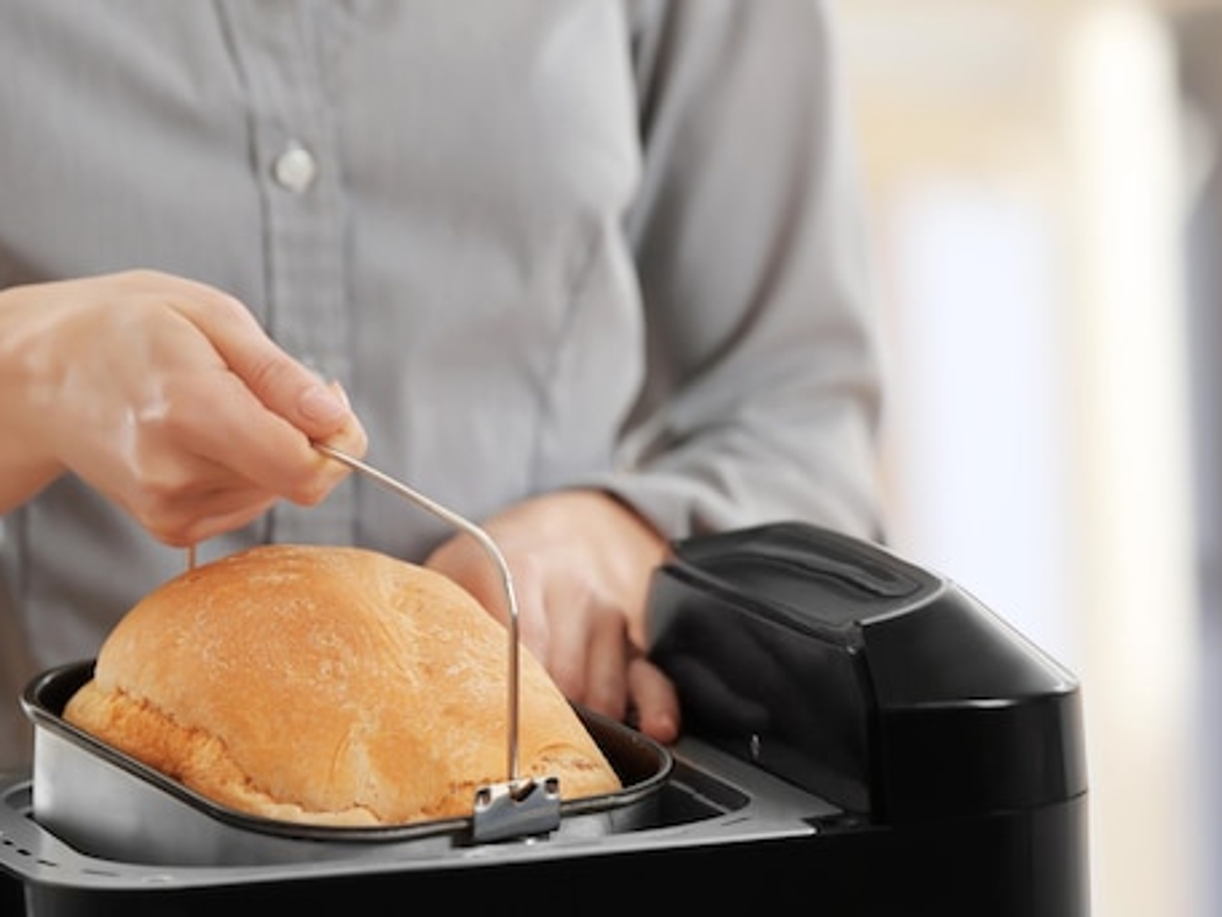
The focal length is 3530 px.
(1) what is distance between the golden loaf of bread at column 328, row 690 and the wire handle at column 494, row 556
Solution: 6.5 centimeters
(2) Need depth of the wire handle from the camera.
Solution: 107.2 centimeters
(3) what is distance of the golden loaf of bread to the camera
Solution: 106.5 centimeters
